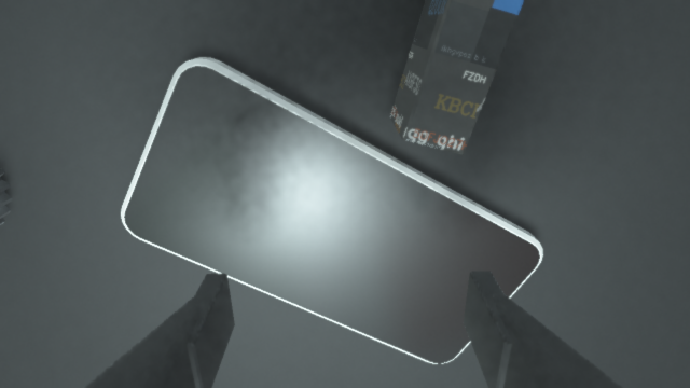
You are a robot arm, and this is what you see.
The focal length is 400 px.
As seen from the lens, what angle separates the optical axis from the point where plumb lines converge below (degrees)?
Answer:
24
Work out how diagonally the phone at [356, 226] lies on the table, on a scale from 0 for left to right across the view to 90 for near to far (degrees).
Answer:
30
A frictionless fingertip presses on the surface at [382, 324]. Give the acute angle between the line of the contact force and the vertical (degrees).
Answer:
0
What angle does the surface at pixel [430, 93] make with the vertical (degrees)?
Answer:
90
